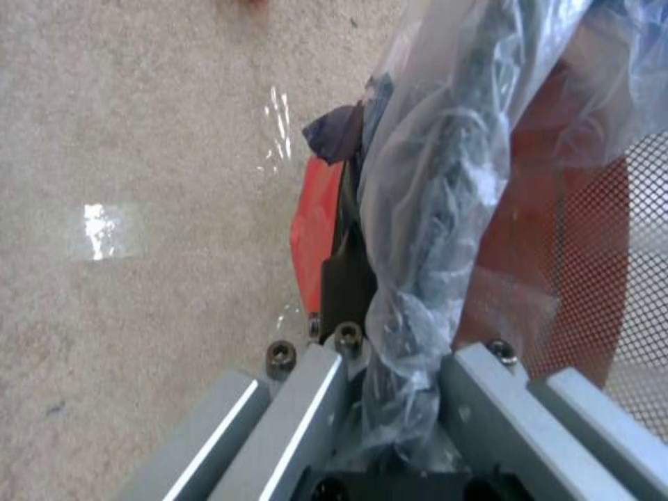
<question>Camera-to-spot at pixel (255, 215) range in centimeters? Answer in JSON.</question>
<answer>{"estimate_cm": 40.8}</answer>
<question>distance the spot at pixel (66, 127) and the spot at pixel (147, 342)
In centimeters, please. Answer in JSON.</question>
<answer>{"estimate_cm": 18.4}</answer>
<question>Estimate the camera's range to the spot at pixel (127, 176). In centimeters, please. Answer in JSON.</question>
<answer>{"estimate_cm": 35.8}</answer>
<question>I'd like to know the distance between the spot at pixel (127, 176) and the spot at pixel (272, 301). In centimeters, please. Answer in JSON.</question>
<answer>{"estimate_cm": 18.9}</answer>
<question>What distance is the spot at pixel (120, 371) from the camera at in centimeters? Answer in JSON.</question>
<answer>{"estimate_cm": 35.6}</answer>
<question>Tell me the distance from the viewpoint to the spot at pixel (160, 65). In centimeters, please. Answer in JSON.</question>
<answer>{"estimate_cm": 36.9}</answer>
